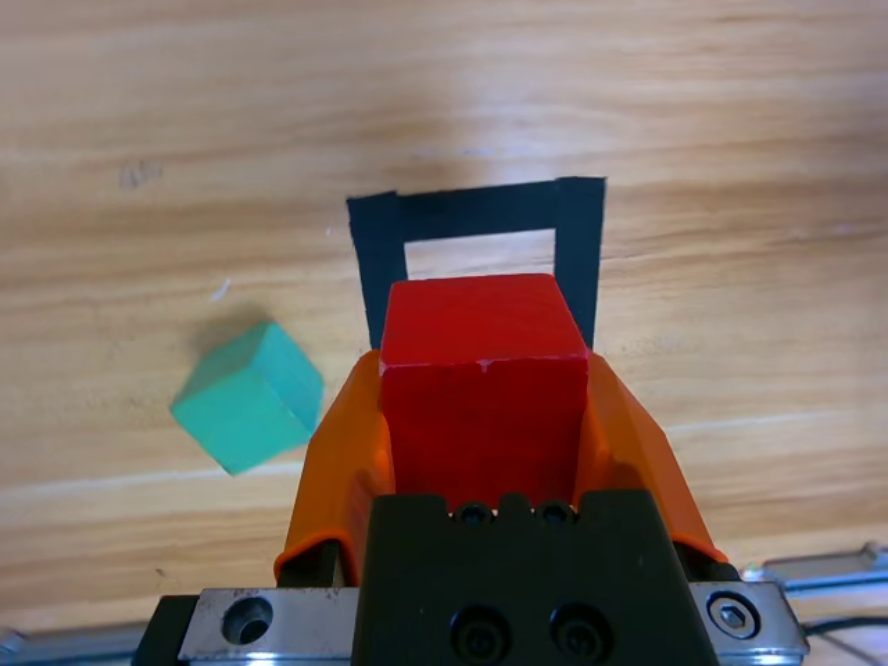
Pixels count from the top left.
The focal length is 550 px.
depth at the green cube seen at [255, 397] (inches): 8
